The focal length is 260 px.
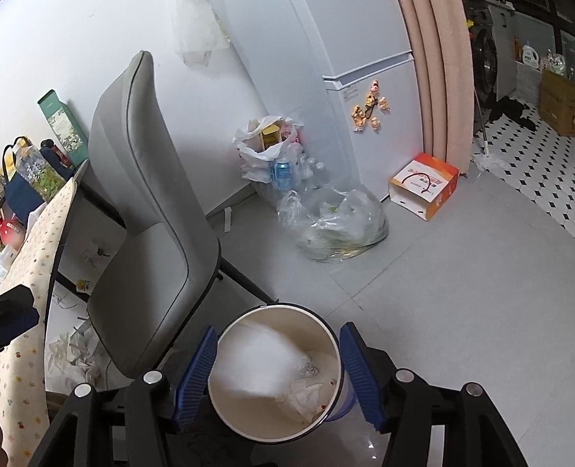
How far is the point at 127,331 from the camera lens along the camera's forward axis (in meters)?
0.491

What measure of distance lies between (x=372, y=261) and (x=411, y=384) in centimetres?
87.7

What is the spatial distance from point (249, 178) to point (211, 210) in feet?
1.209

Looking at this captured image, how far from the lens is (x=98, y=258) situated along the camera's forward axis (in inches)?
41.09

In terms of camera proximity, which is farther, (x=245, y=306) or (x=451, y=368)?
(x=245, y=306)

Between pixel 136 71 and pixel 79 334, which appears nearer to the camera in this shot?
pixel 136 71

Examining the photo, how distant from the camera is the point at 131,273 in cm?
62.1

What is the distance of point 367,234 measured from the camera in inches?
32.18

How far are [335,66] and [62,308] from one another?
1773mm

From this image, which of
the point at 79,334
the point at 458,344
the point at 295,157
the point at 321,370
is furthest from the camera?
the point at 79,334

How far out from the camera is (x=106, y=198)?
0.884 meters

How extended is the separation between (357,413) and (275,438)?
41.9cm

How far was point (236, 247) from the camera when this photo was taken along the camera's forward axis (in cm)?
117.7

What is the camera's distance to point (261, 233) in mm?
1182

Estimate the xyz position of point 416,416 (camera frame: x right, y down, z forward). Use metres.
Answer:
(0.038, 0.051, 0.051)

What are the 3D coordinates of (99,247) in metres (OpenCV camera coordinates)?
(-0.945, 0.046, 1.030)

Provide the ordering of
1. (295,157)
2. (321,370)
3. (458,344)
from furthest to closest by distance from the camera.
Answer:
(295,157) → (458,344) → (321,370)

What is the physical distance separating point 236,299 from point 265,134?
691 millimetres

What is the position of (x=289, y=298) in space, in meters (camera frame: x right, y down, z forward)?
(0.008, 0.239, 0.915)

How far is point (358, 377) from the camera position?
0.087m

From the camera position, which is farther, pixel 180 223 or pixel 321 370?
pixel 321 370

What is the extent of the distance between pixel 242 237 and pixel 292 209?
408 millimetres

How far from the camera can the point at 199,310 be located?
38.91 inches
